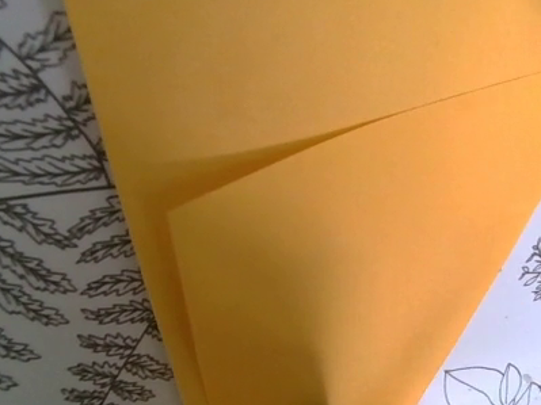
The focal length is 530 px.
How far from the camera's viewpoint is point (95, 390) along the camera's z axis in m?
0.074

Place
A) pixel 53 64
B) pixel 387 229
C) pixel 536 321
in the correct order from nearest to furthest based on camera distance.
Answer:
pixel 53 64, pixel 387 229, pixel 536 321

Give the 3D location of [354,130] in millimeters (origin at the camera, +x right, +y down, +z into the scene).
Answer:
(13, -11, 79)

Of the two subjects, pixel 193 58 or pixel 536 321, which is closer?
pixel 193 58

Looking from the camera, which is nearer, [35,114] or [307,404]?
[35,114]

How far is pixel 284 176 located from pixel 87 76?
28 millimetres

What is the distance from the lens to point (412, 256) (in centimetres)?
8.8

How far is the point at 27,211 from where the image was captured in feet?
0.215

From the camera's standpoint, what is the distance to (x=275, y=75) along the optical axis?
72mm

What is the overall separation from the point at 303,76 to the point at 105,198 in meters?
0.031

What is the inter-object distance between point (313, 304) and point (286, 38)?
0.039m

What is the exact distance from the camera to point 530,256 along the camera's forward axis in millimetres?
101

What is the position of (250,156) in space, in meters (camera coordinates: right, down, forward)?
(-0.003, -0.006, 0.073)

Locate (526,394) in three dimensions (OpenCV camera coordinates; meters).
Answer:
(0.058, 0.043, 0.112)

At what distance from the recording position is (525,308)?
10.4cm

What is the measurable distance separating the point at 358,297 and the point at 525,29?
0.052m

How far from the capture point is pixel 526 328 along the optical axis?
10.6 centimetres

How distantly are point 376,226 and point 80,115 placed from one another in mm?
46

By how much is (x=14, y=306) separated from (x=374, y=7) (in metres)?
0.062

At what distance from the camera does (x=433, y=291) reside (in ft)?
0.303

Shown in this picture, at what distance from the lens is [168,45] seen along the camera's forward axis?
0.066 m

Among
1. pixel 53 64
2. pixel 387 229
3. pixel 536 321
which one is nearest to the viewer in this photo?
pixel 53 64
